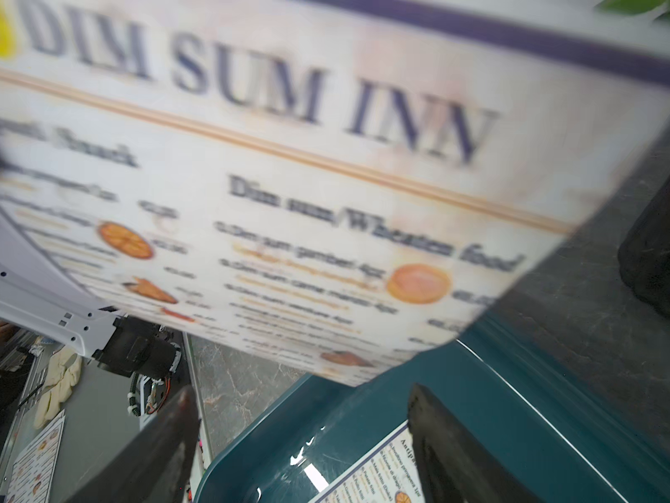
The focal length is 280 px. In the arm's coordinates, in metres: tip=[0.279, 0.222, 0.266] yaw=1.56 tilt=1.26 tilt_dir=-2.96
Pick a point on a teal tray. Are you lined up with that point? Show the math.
Teal tray: at (548, 430)
Spot straight below the gripper: (443, 479)
Error right in the image ≈ 0.092 m
Error up in the image ≈ 0.026 m
Image right, in the arm's axes = (cos(yaw), sin(yaw)) = (cos(1.56), sin(1.56)) = (0.011, 1.000)
Image up, in the arm's axes = (-sin(yaw), cos(yaw)) = (-1.000, 0.011)
Move = error right × image right + error up × image up = 0.092 × (0.011, 1.000) + 0.026 × (-1.000, 0.011) = (-0.025, 0.092) m
Goal = tip + move = (0.279, 0.222) + (-0.025, 0.092) = (0.254, 0.314) m
Length of the move = √((-0.025)² + 0.092²) = 0.095 m
Lined up (within 0.02 m)? 0.095 ≥ 0.02, so no
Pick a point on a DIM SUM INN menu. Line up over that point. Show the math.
DIM SUM INN menu: at (300, 175)
Spot straight below the gripper: (443, 479)
Error right in the image ≈ 0.035 m, ignoring height (the point only appears left of the landing spot because of the viewpoint)
Error up in the image ≈ 0.024 m
Image right, in the arm's axes = (cos(yaw), sin(yaw)) = (cos(1.56), sin(1.56)) = (0.011, 1.000)
Image up, in the arm's axes = (-sin(yaw), cos(yaw)) = (-1.000, 0.011)
Move = error right × image right + error up × image up = 0.035 × (0.011, 1.000) + 0.024 × (-1.000, 0.011) = (-0.024, 0.035) m
Goal = tip + move = (0.279, 0.222) + (-0.024, 0.035) = (0.255, 0.257) m
Length of the move = √((-0.024)² + 0.035²) = 0.042 m
Already lined up (within 0.02 m)? 0.042 ≥ 0.02, so no
